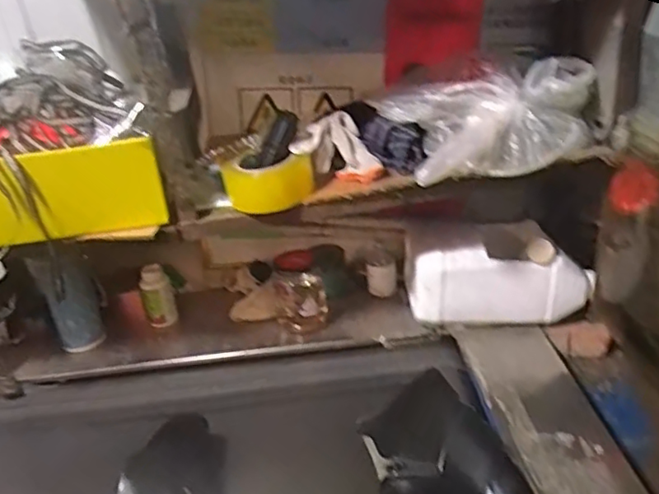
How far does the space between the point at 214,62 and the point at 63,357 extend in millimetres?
546

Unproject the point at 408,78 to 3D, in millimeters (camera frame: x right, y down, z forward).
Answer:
(129, -276, 981)

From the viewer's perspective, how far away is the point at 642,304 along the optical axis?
85.6 cm

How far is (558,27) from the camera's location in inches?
35.61

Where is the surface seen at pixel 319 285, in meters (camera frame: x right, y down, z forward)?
(-0.017, 0.063, 0.993)

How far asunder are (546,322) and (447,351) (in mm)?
161

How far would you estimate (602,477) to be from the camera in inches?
26.67

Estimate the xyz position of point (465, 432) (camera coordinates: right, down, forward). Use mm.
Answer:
(143, 196, 632)

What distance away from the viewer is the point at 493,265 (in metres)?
0.900

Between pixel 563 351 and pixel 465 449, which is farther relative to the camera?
pixel 563 351

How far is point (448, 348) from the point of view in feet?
3.069

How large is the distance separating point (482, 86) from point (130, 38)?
0.446m

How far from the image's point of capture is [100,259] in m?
1.150

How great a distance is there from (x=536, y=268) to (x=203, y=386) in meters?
0.534

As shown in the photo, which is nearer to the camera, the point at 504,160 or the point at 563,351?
the point at 504,160

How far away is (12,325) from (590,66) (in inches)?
40.46

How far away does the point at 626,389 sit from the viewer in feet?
2.891

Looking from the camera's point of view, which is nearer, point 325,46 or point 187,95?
point 187,95

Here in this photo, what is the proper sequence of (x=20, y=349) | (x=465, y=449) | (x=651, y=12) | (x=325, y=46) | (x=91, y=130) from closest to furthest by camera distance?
(x=465, y=449), (x=651, y=12), (x=91, y=130), (x=325, y=46), (x=20, y=349)

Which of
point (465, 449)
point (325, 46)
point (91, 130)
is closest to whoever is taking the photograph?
point (465, 449)

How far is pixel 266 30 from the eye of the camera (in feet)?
3.037

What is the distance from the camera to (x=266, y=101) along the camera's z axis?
1.001 m

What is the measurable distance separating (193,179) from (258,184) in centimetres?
16.2
